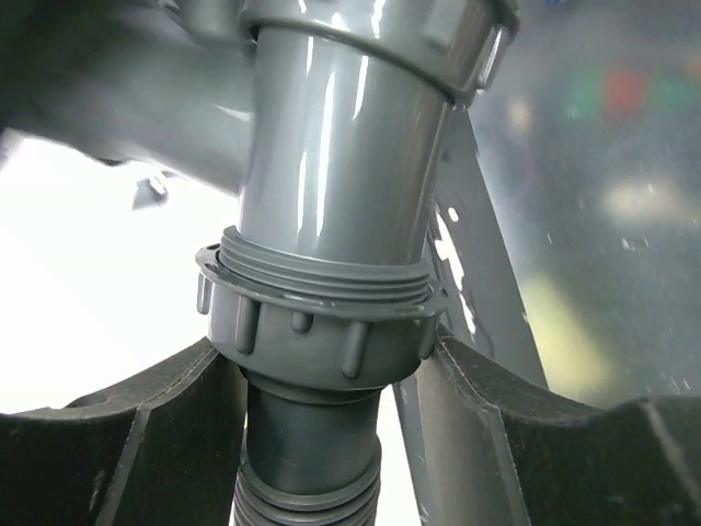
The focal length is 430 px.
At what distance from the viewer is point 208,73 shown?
0.106m

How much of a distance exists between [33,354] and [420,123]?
627mm

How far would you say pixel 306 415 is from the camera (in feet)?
0.344

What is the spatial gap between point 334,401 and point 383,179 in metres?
0.053

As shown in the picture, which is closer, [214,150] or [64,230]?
[214,150]

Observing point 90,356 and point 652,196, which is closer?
point 652,196

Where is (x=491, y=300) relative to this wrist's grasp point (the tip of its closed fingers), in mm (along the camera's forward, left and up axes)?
(324, -158, -17)

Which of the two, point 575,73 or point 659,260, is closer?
point 659,260

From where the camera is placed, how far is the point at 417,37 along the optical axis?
3.28 inches

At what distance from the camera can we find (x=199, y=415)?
3.61 inches

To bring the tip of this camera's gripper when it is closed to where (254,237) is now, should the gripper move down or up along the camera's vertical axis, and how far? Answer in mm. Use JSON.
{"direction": "up", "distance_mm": 26}

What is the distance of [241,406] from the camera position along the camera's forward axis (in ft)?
0.406

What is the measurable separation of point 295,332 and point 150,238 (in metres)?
0.528

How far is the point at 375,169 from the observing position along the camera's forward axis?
92mm

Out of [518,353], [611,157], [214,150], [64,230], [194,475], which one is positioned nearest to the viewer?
[194,475]

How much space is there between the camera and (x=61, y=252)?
0.569m

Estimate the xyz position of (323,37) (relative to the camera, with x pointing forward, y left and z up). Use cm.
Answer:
(8.5, 0.6, 4.6)

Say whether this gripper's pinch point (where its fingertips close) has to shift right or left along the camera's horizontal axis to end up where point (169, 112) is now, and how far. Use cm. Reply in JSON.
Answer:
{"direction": "left", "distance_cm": 4.0}

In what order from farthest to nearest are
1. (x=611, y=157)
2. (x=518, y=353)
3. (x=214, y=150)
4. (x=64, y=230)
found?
(x=64, y=230), (x=611, y=157), (x=518, y=353), (x=214, y=150)

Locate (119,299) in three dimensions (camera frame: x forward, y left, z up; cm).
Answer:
(53.9, 29.6, -4.0)

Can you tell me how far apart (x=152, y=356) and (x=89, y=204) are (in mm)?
238

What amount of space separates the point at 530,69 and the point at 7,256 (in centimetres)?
73.6

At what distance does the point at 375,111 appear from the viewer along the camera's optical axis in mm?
88

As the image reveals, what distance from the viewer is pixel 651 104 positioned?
503 millimetres

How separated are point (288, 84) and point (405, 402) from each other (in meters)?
0.427

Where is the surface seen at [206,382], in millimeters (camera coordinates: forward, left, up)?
(96, 33, -26)

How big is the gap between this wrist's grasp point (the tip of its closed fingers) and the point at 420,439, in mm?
352
